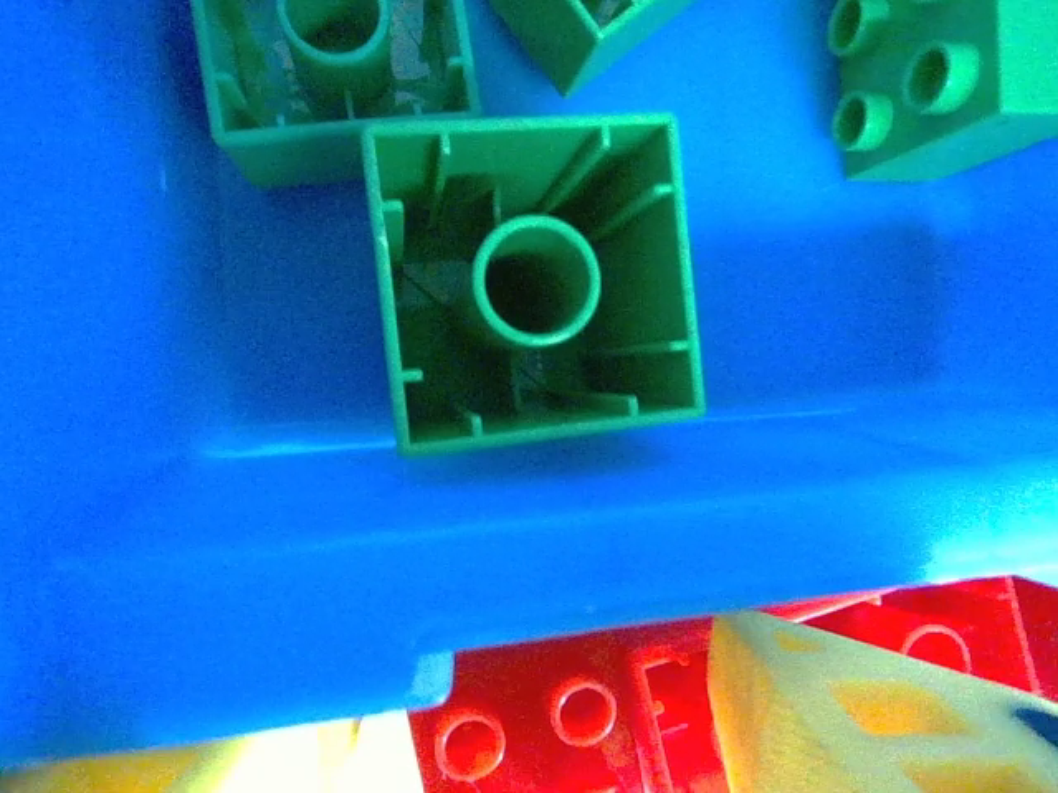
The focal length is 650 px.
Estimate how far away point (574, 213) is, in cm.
9.1
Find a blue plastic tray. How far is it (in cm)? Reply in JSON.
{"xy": [228, 560], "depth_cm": 5.2}
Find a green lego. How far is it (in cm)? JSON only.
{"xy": [534, 251], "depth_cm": 7.8}
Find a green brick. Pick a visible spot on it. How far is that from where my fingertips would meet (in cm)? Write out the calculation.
Where the fingertips would meet: at (536, 599), depth ≈ 9.5 cm
Green brick: at (300, 73), depth ≈ 8.5 cm
Ahead = object depth − fingertip depth = 8.5 − 9.5 = -1.0 cm
Right of the fingertips ≈ -3.1 cm
Down from the fingertips ≈ -7.2 cm
Straight-line distance = √(ahead² + right² + down²) = √((-1.0)² + (-3.1)² + (-7.2)²) = 7.9 cm
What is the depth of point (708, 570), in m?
0.060
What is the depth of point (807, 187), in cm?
11.4
